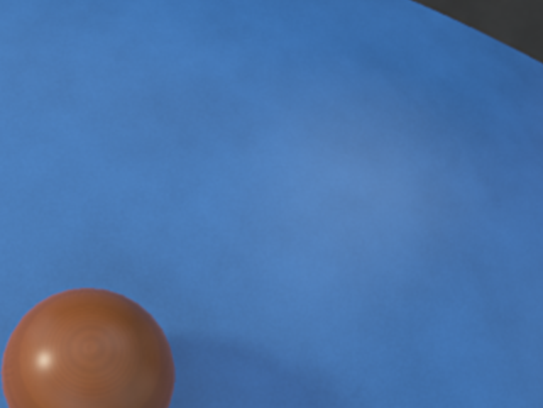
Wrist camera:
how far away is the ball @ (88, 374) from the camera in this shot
4.6 in
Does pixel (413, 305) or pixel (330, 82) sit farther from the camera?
pixel (330, 82)
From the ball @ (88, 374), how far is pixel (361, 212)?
4.6 in
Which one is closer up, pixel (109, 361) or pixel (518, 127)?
pixel (109, 361)
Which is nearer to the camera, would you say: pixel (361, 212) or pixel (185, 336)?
pixel (185, 336)
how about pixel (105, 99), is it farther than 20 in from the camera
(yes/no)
no
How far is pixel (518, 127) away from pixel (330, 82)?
3.4 in
